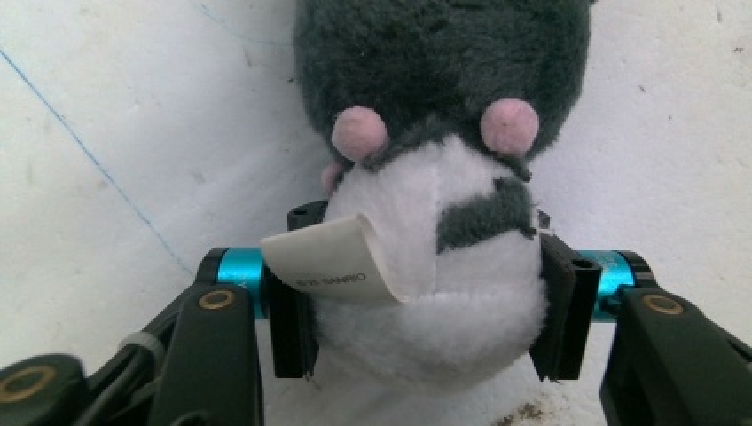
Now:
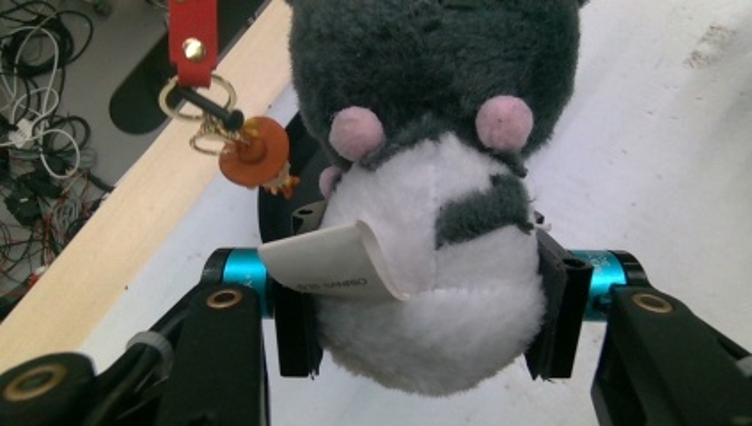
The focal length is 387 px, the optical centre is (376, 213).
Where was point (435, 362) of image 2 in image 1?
moved
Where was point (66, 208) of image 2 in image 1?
out of view
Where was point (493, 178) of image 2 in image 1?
moved
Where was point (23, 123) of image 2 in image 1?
out of view
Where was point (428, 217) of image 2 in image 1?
moved
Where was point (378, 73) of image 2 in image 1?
moved
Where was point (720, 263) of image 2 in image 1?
out of view
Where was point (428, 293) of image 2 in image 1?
moved
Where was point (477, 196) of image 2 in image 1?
moved
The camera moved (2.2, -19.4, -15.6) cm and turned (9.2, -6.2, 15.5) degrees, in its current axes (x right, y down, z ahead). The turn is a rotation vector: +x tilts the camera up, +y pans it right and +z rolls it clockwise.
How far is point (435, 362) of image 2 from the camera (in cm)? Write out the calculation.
Same point in image 1: it moved, so can't triangulate
Depth ≈ 7.3 cm
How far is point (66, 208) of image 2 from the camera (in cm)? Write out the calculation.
Same point in image 1: out of view, so can't triangulate
Depth ≈ 104.0 cm
